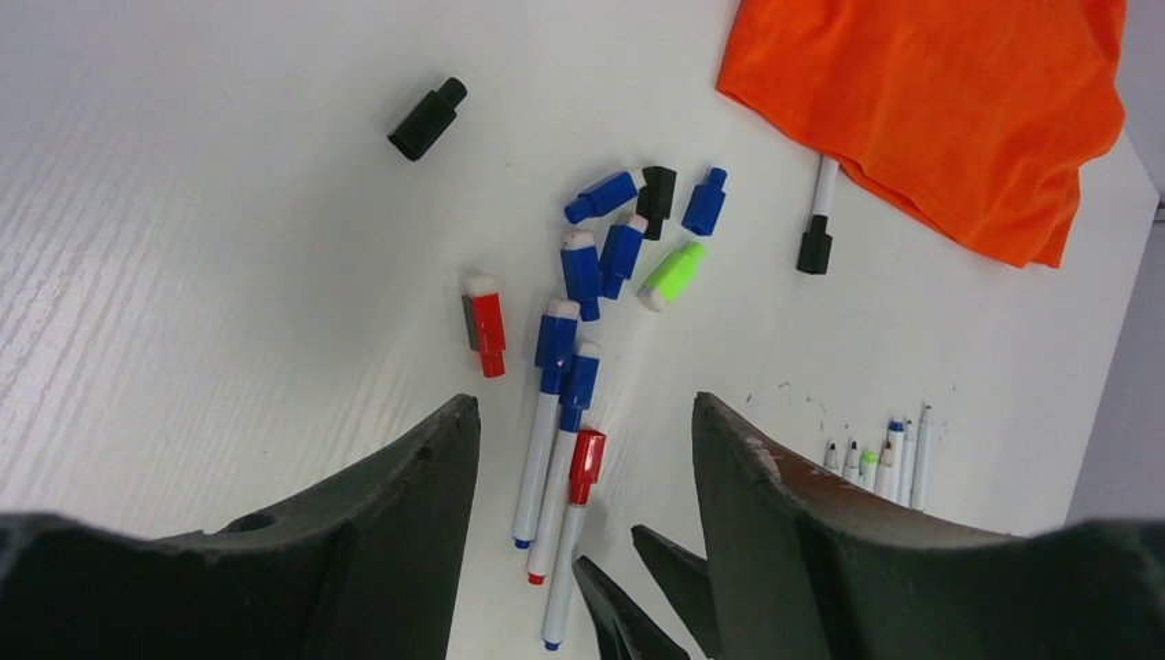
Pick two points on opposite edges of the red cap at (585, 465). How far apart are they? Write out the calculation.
True size: about 3.6 cm
Opposite edges: (578, 503), (593, 429)
Apparent size = sqrt((593 - 578)^2 + (503 - 429)^2) = 76 px
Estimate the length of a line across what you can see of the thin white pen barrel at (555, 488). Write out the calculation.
True size: about 6.9 cm
Opposite edges: (536, 575), (569, 432)
Apparent size = sqrt((569 - 536)^2 + (575 - 432)^2) = 147 px
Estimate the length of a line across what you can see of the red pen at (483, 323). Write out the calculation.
True size: about 4.2 cm
Opposite edges: (477, 275), (491, 377)
Apparent size = sqrt((491 - 477)^2 + (377 - 275)^2) = 103 px
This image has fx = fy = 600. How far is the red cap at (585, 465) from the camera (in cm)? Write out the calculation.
Distance from the camera = focal length * true size / apparent size = 600 * 3.6 / 76 = 28.4 cm
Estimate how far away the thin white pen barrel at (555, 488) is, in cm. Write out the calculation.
Distance from the camera = focal length * true size / apparent size = 600 * 6.9 / 147 = 28.2 cm
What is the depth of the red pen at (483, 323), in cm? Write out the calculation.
Distance from the camera = focal length * true size / apparent size = 600 * 4.2 / 103 = 24.5 cm
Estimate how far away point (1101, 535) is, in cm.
3.4
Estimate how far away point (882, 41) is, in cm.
32.9
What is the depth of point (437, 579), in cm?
10.5
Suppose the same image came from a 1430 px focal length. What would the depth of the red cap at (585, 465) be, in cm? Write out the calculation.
Distance from the camera = focal length * true size / apparent size = 1430 * 3.6 / 76 = 67.7 cm
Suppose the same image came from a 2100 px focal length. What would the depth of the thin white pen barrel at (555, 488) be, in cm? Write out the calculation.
Distance from the camera = focal length * true size / apparent size = 2100 * 6.9 / 147 = 98.6 cm
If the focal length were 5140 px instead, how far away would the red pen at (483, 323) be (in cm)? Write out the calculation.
Distance from the camera = focal length * true size / apparent size = 5140 * 4.2 / 103 = 209.6 cm
